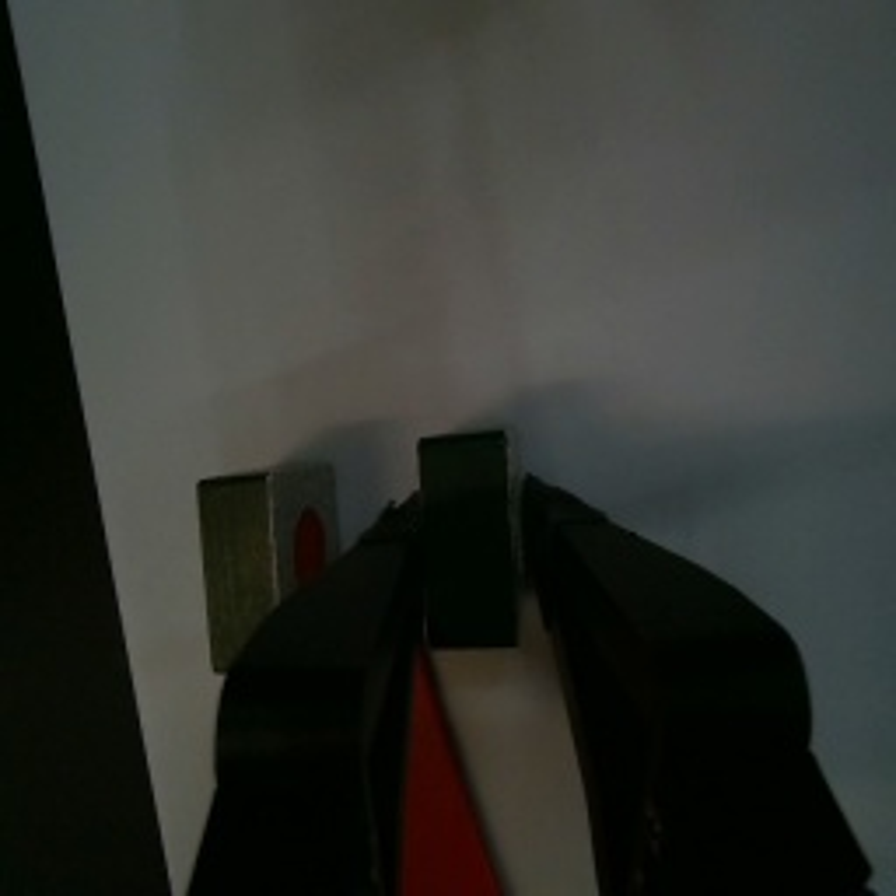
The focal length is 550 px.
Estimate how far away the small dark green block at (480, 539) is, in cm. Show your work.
True span ~ 2.0 cm
Edges: (426, 542), (517, 537)
Apparent span = sqrt((517 - 426)**2 + (542 - 537)**2) = 91 px
Distance from the camera = focal length * true span / apparent span = 550 * 2.0 / 91 = 12.1 cm
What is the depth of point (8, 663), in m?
0.196
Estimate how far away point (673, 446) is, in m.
0.145
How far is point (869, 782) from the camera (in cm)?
13.7
